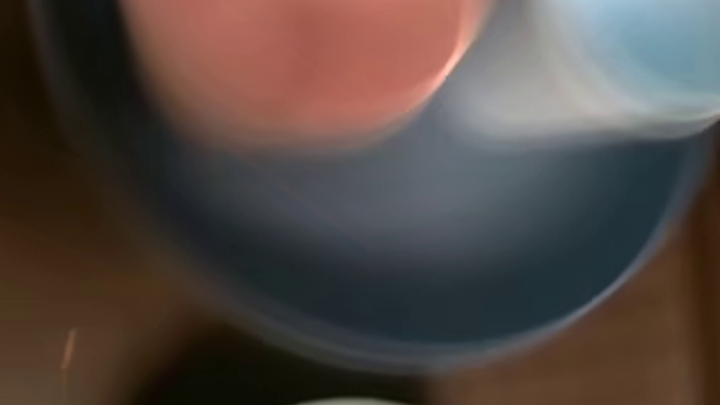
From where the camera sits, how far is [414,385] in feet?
0.80

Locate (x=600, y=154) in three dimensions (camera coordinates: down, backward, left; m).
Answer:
(-0.016, -0.254, -0.082)

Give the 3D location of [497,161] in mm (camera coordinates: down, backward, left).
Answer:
(-14, -260, -48)

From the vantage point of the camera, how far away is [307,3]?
162mm

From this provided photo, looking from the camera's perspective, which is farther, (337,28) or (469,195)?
(469,195)

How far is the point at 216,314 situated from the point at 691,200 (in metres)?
0.19

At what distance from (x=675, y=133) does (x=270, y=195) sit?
0.13 metres

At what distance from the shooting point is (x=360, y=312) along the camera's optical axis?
8.03 inches

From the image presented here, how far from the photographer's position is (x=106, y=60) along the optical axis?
0.19 metres

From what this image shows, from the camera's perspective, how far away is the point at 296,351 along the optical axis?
231 millimetres

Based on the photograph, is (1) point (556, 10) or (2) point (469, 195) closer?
(1) point (556, 10)

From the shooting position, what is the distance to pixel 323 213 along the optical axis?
236 millimetres

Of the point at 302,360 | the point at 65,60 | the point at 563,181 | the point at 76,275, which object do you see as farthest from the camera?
the point at 563,181

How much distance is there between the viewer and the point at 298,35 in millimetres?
159

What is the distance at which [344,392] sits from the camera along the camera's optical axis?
0.772 feet

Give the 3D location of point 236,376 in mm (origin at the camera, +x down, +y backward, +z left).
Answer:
(53, -224, 38)

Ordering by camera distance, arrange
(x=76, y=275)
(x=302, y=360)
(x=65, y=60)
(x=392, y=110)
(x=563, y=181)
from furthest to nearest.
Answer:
(x=563, y=181) → (x=302, y=360) → (x=76, y=275) → (x=65, y=60) → (x=392, y=110)

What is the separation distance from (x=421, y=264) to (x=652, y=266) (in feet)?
0.34

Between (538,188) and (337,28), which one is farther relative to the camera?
(538,188)

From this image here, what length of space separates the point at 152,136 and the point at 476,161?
0.11 metres

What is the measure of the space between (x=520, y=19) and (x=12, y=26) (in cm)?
13.9

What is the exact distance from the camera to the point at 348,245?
23.6 cm

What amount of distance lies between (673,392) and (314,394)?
0.15 metres
